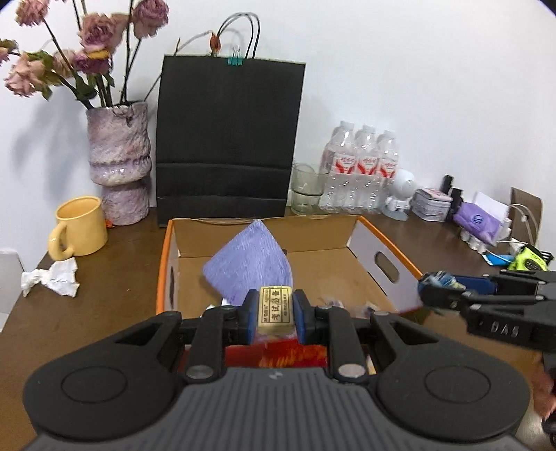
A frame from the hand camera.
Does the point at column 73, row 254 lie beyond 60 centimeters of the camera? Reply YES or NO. NO
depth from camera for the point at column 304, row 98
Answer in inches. 20.6 inches
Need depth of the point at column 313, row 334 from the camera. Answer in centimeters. 9.6 centimeters
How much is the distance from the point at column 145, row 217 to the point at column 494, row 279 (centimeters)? 59.3 centimeters
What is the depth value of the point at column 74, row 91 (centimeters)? 29.2 centimeters
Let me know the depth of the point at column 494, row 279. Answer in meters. 0.186 meters
